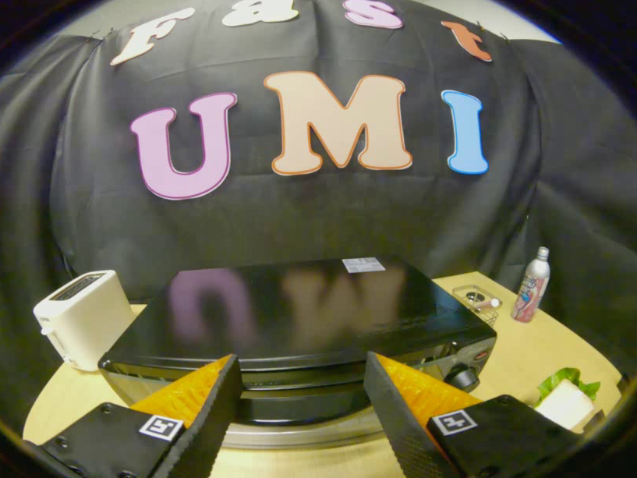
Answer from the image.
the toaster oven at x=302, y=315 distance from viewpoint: 201 mm
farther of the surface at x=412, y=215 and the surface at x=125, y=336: The surface at x=412, y=215
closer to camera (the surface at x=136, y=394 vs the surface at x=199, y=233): The surface at x=136, y=394
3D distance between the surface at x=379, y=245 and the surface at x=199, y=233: 472 mm
